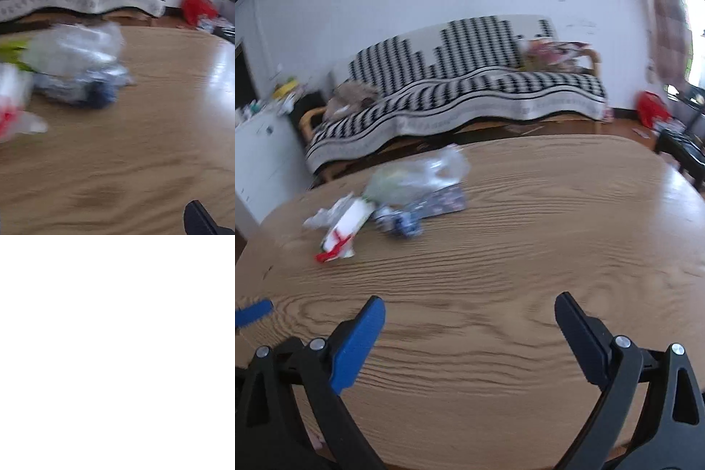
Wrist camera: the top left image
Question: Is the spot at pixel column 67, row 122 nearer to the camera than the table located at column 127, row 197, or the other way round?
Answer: the table located at column 127, row 197

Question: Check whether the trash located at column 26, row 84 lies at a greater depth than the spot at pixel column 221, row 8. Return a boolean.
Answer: false

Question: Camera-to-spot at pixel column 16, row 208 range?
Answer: 18.4cm

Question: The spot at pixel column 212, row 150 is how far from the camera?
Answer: 28.4cm

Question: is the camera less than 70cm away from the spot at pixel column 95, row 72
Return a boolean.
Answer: true

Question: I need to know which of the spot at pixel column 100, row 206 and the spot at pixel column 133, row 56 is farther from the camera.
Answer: the spot at pixel column 133, row 56

